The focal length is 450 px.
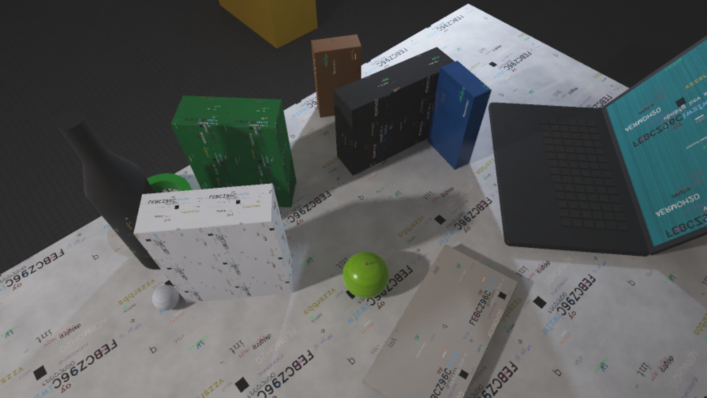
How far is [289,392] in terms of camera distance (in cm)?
62.3

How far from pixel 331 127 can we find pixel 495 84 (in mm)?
385

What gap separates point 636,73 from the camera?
214.7 cm

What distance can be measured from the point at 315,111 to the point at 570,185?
0.521 m

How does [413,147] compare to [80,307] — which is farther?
[413,147]

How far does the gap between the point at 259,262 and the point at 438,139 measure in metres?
0.428

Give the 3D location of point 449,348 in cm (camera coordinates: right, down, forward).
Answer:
(13.6, 21.2, 63.4)

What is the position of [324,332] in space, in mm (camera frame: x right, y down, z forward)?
(-43, 200, 674)

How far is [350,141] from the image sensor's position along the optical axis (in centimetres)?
78.0

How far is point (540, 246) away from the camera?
747 millimetres

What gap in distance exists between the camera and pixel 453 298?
67.8 centimetres

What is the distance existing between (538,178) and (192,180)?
0.646m

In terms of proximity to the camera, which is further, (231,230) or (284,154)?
(284,154)

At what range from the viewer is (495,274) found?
701 mm

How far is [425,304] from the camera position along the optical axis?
2.209 ft

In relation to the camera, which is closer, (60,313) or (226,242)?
(226,242)

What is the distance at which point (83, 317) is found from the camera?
690 millimetres
